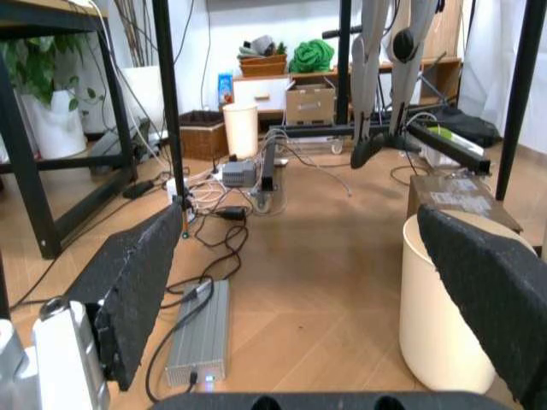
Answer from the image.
Depth reading at the spot at [249, 172]? Use metres. No need to be exact.
1.5 metres.
Depth reading at the spot at [335, 197]? Use metres. No need to be exact.
1.4 metres.
Depth reading at the spot at [310, 16]? Use metres. No need to be exact.
2.4 metres.
Depth reading at the spot at [99, 87]? Use metres. No need to be exact.
2.6 metres.
Depth reading at the spot at [413, 35]? Use metres. No need to be exact.
1.1 metres.
Depth reading at the spot at [244, 240]? Use metres. No need to be exact.
1.1 metres.
Is the camera more than 0.4 metres away from the spot at [217, 310]?
Yep.
Can you estimate how far the spot at [244, 240] is from the spot at [99, 87]? Use metres. No need to be exact.
2.3 metres.
